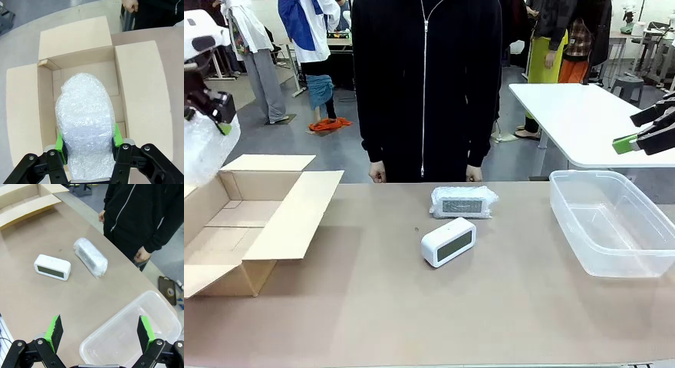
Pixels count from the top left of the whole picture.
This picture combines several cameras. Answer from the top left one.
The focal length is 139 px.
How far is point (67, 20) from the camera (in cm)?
156.1
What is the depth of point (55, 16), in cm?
161.8
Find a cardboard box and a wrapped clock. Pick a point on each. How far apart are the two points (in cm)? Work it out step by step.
Cardboard box: pixel (45, 96), depth ≈ 46.2 cm
Wrapped clock: pixel (86, 114), depth ≈ 12.1 cm
Gap in the image plane ≈ 12.3 cm
Depth gap = 46.2 − 12.1 = 34.1 cm
Straight-line distance = √(gap in the image plane² + depth gap²) = √(12.3² + 34.1²) = 36.3 cm
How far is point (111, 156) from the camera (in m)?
0.131
